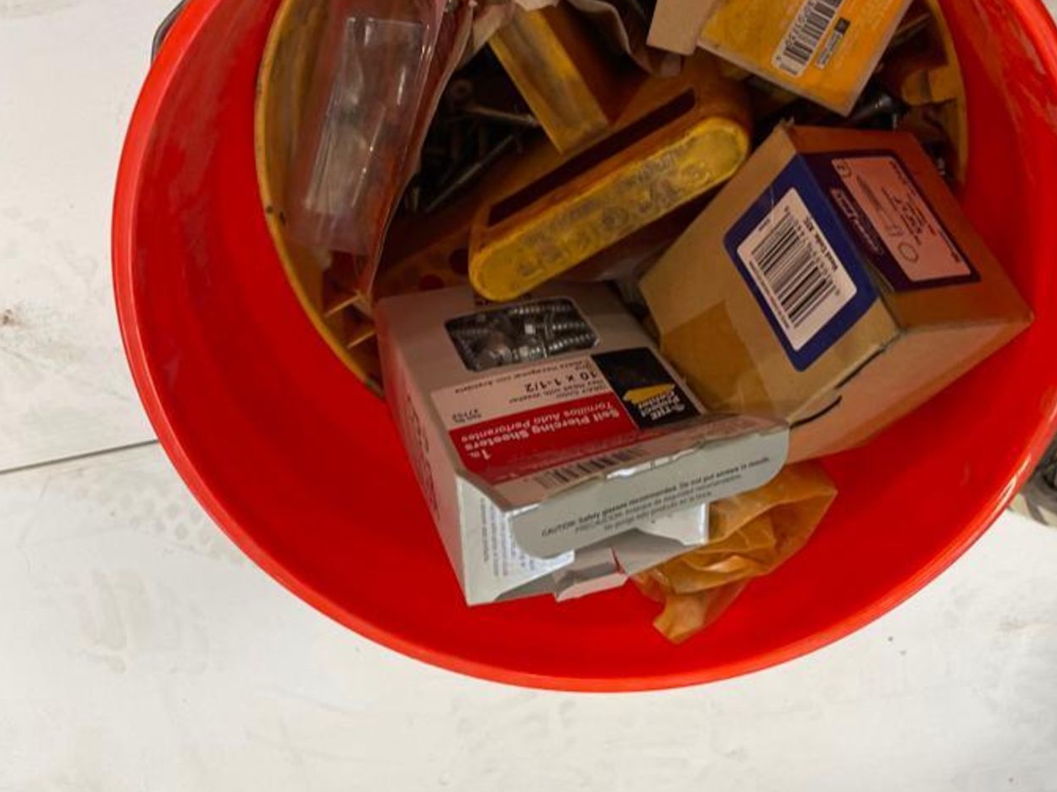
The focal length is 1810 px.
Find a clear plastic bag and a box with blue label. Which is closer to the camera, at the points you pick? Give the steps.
Clear plastic bag: at (371, 107), depth ≈ 62.3 cm
Box with blue label: at (829, 290), depth ≈ 56.0 cm
Comparison: 56.0 < 62.3
Answer: box with blue label
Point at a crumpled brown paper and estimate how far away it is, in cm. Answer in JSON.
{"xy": [738, 549], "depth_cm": 62.1}
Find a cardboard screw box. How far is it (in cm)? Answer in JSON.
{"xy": [555, 437], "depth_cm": 57.3}
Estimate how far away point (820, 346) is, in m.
0.565
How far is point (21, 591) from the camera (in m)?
0.778
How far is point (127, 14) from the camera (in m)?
0.675
